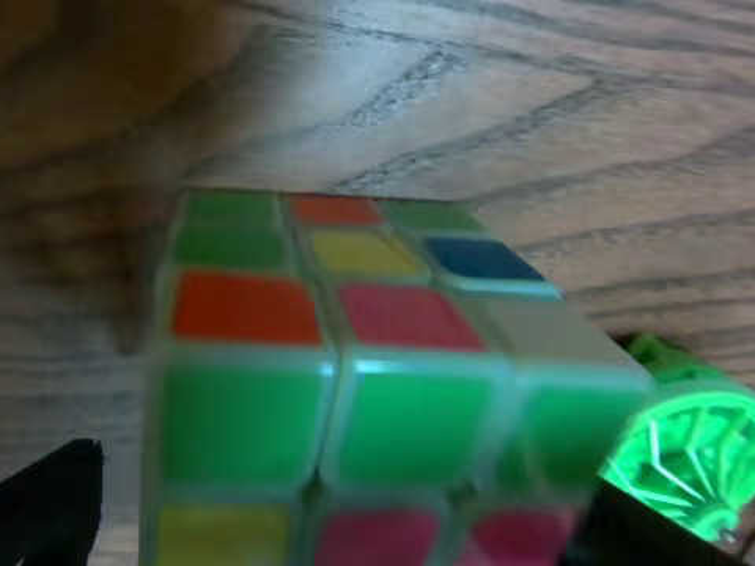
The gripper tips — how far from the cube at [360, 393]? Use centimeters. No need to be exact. 5
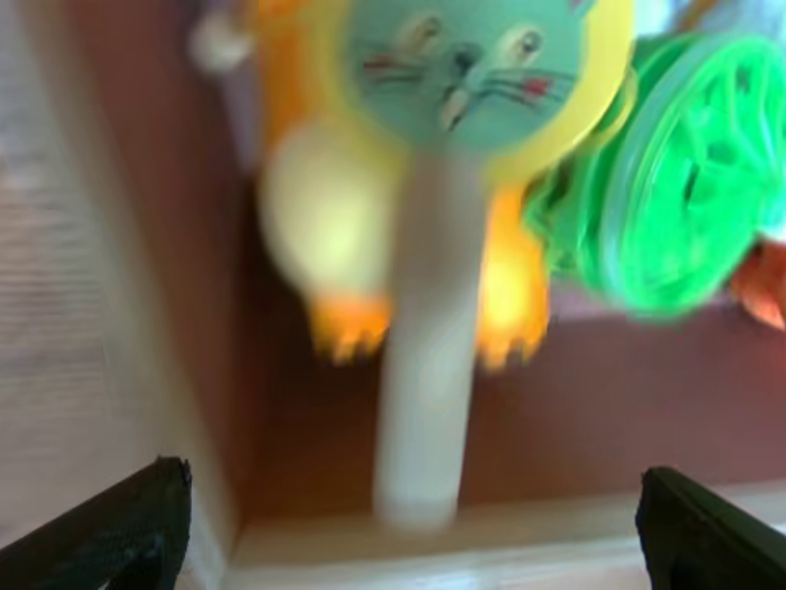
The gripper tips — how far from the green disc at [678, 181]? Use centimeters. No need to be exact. 7
